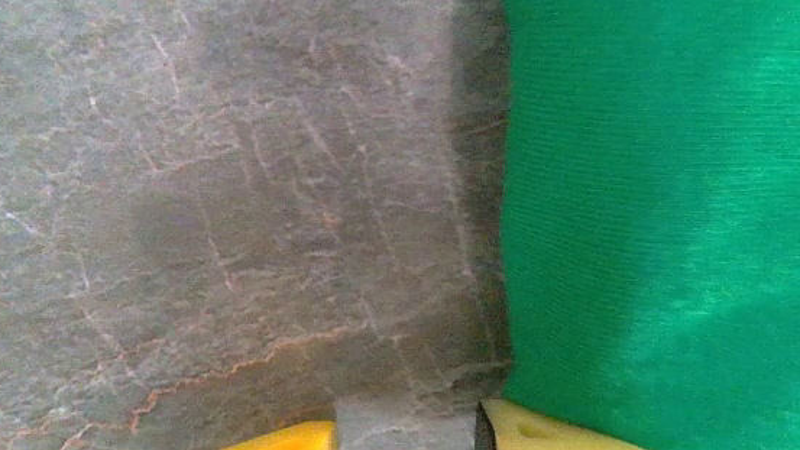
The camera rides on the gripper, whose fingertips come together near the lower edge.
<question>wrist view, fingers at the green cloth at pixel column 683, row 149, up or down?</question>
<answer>up</answer>
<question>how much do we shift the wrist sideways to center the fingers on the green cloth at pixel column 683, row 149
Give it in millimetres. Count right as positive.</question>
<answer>35</answer>
